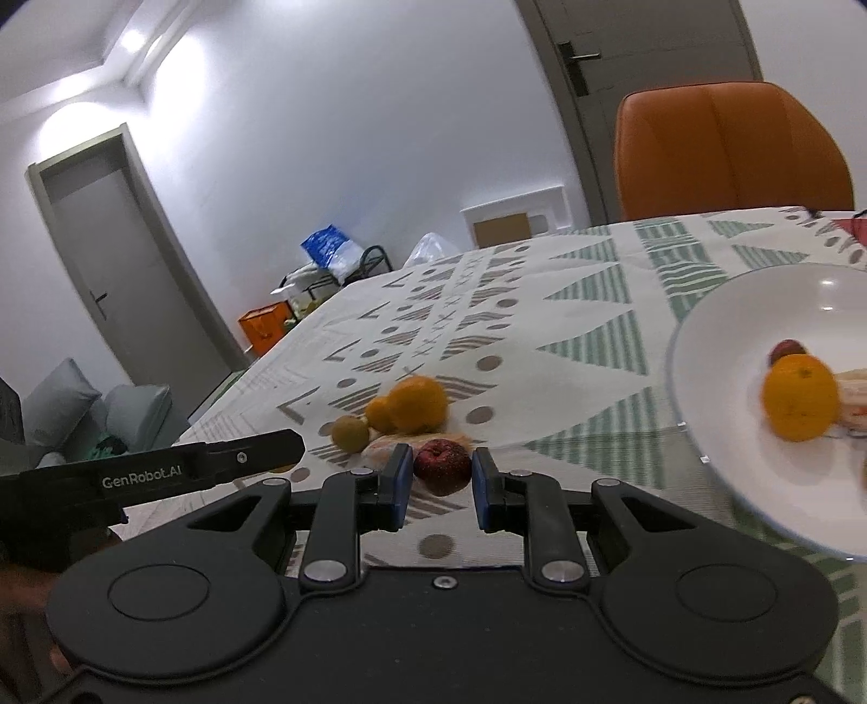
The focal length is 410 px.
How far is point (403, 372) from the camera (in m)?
0.314
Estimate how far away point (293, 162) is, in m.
1.800
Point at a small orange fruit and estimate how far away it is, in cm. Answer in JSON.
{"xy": [790, 402], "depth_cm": 12.6}
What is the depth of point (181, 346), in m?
2.290
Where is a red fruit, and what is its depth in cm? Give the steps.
Location: (444, 465)
Opposite edges: (424, 484), (463, 448)
Apparent size = sqrt((463 - 424)**2 + (484 - 448)**2) = 53 px
Real size ~ 1.7 cm
Depth = focal length * real size / apparent size = 410 * 1.7 / 53 = 13.2 cm
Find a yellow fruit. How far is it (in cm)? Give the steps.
Location: (416, 402)
Opposite edges: (388, 407), (448, 400)
Apparent size = sqrt((448 - 388)**2 + (407 - 400)**2) = 60 px
Real size ~ 3.7 cm
Depth = focal length * real size / apparent size = 410 * 3.7 / 60 = 25.3 cm
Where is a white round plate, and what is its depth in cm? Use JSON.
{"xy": [724, 426], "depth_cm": 15.2}
